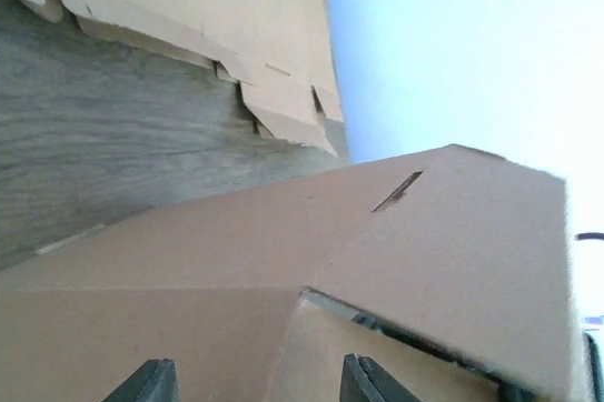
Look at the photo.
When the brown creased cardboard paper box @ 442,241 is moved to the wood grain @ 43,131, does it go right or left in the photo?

Left

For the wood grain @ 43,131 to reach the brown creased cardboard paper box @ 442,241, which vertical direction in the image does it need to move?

Down

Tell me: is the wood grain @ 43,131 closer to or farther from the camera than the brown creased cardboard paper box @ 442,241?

Farther

